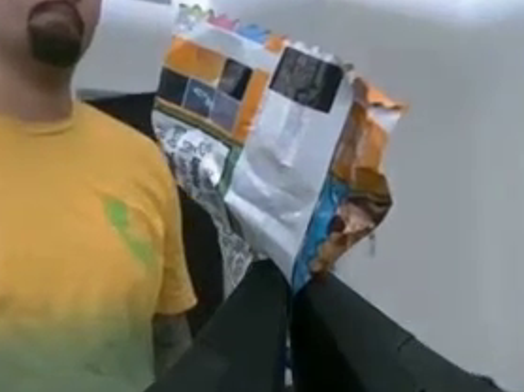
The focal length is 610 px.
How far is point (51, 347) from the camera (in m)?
0.595
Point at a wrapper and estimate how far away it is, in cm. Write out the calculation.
Position in the image: (274, 121)
Edges: (155, 131), (390, 200)
Size in pixels = sqrt((390 - 155)^2 + (200 - 131)^2) = 245 px
True size ≈ 4.3 cm
Distance from the camera = focal length * true size / size in pixels = 610 * 4.3 / 245 = 10.7 cm
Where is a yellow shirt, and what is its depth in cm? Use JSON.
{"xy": [31, 208], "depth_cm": 62.0}
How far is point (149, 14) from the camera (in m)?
2.764
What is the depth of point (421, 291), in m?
3.093
